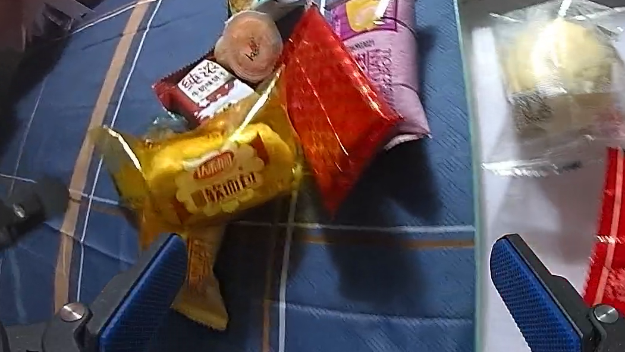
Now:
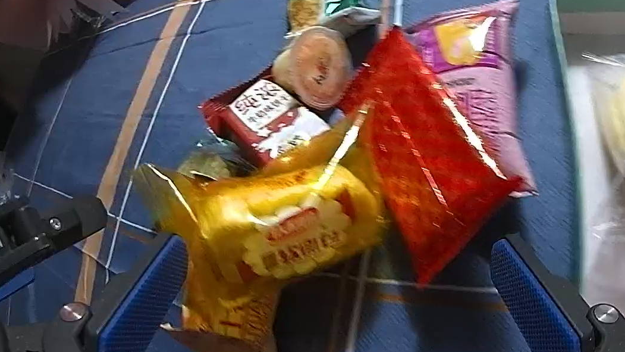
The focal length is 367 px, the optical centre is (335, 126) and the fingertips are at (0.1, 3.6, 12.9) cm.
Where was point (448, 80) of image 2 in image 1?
[351, 44]
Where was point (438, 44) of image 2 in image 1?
[346, 16]
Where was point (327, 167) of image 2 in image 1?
[245, 119]
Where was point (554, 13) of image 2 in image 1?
out of view
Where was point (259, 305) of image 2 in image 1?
[200, 248]
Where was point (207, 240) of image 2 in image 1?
[148, 183]
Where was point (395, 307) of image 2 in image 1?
[318, 247]
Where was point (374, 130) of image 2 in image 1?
[291, 91]
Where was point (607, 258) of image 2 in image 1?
[515, 197]
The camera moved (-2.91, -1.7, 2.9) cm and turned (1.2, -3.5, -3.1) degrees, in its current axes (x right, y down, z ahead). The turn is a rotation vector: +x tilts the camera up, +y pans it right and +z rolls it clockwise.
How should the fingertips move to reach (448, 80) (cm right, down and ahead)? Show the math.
Same point in image 1: (351, 44)
Lens distortion: small
Corrected for the turn = (351, 44) rotated by (-1.2, 3.5, 3.1) degrees = (378, 53)
Shift in x = 378 − 448 = -70 px
Pixels from centre = 378 − 335 = 43 px
Depth = (focal length × move right − pixels from centre × move ahead) ÷ shift = (367 × (-2.91) − 43 × 2.9) ÷ (-70) = (-1067.97 − 124.7) ÷ (-70) = -1192.67 ÷ (-70) = 17.0 cm
Right of the camera = (x − centre x) × depth ÷ focal length = (448 − 335) × 17.0 ÷ 367 = 5.2 cm
Down from the camera = (y − centre y) × depth ÷ focal length = (80 − 126) × 17.0 ÷ 367 = -2.1 cm
From the fingertips = (right, down, depth) − fingertips = (5.2, -2.1, 17.0) − (0.1, 3.6, 12.9) = (5.1, -5.7, 4.1) cm
Is that point where the fingertips would close? no
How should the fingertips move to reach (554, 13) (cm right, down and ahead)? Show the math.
Same point in image 1: out of view, so can't triangulate
Depth ≈ 15.6 cm
Right of the camera ≈ 11.1 cm
Down from the camera ≈ -5.7 cm
From the fingertips = (right, down, depth) − fingertips = (11.1, -5.7, 15.6) − (0.1, 3.6, 12.9) = (11.0, -9.3, 2.7) cm
Is that point where the fingertips would close? no
